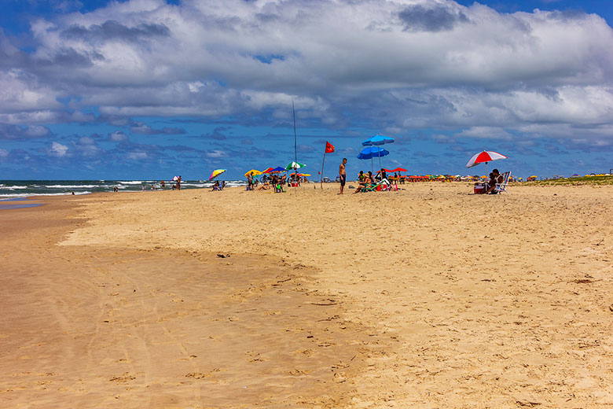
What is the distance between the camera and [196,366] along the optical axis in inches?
216

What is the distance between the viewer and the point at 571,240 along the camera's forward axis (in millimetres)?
10219

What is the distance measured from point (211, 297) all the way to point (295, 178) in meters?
37.3

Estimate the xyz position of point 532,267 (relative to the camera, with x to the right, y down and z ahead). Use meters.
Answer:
(4.22, 1.18, 8.70)

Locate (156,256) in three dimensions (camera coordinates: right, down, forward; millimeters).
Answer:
(-4078, 1395, 12609)

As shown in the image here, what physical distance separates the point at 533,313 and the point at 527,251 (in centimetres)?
371

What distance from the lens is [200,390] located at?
4809 mm

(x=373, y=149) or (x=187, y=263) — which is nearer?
(x=187, y=263)

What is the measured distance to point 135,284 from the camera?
9594 millimetres

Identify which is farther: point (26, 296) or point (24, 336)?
point (26, 296)

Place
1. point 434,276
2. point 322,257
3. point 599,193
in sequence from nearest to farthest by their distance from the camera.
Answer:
1. point 434,276
2. point 322,257
3. point 599,193

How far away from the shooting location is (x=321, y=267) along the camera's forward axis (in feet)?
34.0

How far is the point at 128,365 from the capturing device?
18.2ft

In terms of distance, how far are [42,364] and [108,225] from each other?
49.7 feet

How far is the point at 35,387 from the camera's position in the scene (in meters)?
4.93

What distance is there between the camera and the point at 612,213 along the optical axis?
12.9 m

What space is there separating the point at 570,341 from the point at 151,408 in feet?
15.2

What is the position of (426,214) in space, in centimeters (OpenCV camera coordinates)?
(394, 32, 1530)

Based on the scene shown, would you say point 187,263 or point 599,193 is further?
point 599,193

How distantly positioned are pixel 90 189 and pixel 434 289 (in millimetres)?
78555

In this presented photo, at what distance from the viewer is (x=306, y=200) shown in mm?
24719

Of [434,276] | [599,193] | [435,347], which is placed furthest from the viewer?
[599,193]

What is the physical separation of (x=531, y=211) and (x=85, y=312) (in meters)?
12.2
